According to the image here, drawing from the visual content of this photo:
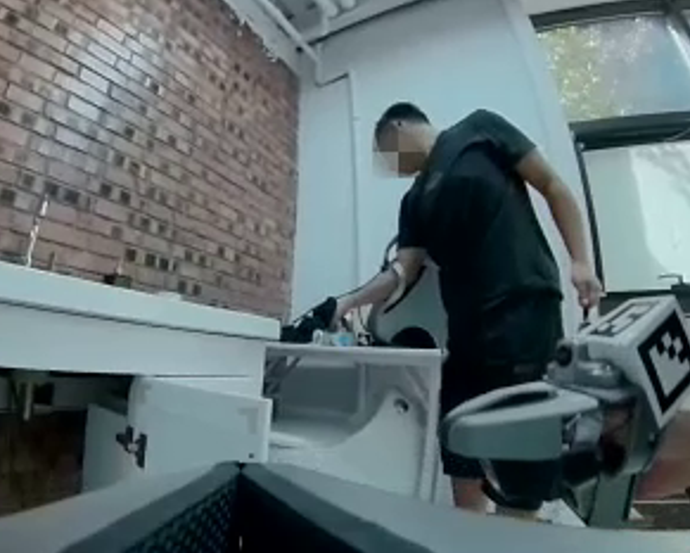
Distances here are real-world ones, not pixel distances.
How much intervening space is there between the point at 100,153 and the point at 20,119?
0.925ft

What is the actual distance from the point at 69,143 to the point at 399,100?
170.2 cm

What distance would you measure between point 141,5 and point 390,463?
1957 mm

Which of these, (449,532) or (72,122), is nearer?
(449,532)

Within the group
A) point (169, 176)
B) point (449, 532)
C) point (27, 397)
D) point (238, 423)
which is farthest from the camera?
point (169, 176)

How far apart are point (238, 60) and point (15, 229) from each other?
4.862 feet

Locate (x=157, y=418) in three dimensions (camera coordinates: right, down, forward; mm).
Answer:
(-310, 247, 523)

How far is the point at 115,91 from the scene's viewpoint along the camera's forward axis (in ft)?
3.286

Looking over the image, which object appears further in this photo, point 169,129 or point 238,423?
point 169,129

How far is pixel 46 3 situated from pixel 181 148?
28.72 inches

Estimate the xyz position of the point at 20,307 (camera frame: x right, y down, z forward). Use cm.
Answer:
(-45.2, 4.0, 36.9)

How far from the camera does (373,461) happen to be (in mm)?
1084

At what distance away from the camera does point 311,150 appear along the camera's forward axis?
7.036 ft

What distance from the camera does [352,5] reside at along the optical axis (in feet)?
6.676

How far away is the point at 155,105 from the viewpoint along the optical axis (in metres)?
1.175

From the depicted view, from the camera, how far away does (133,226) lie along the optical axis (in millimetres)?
1063

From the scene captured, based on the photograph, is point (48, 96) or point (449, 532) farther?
point (48, 96)

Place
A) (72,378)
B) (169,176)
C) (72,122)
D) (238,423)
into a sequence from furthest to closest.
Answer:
(169,176), (72,122), (72,378), (238,423)

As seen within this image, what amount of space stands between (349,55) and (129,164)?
1712 millimetres

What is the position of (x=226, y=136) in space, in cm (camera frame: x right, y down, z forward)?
(-53.0, -67.1, 156.6)

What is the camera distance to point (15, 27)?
652 mm

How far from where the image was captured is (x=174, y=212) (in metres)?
1.243

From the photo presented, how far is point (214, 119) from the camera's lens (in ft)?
4.914
